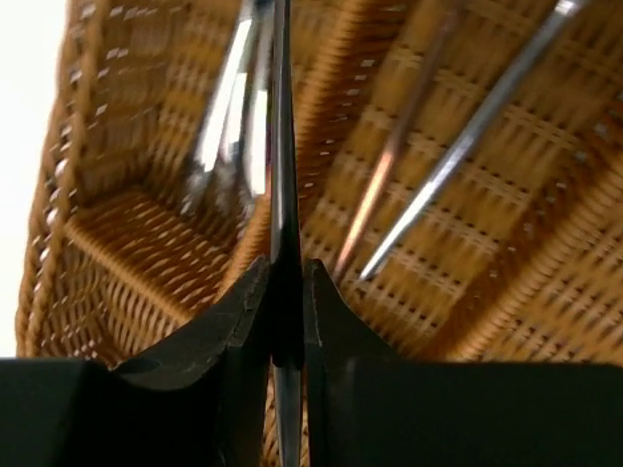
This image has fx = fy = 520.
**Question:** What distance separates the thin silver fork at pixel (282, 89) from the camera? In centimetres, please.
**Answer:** About 13.8cm.

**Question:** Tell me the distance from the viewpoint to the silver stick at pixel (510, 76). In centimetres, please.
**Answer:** I'd estimate 18.2cm.

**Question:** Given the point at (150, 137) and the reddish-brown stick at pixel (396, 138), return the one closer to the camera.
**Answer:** The reddish-brown stick at pixel (396, 138) is nearer the lens.

